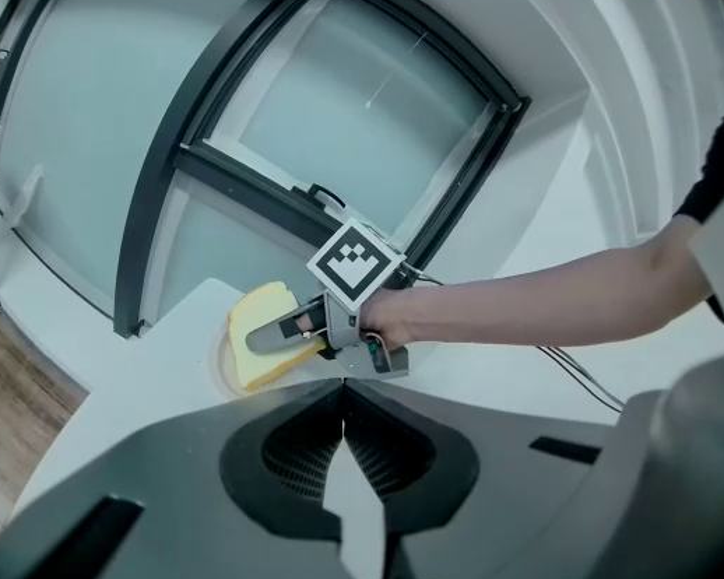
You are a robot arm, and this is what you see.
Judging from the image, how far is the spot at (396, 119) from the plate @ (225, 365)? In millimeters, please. 768
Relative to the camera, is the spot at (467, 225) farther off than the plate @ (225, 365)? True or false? True.
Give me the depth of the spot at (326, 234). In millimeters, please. 619
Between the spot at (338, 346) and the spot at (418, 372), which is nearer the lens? spot at (338, 346)
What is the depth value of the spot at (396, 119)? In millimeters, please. 552
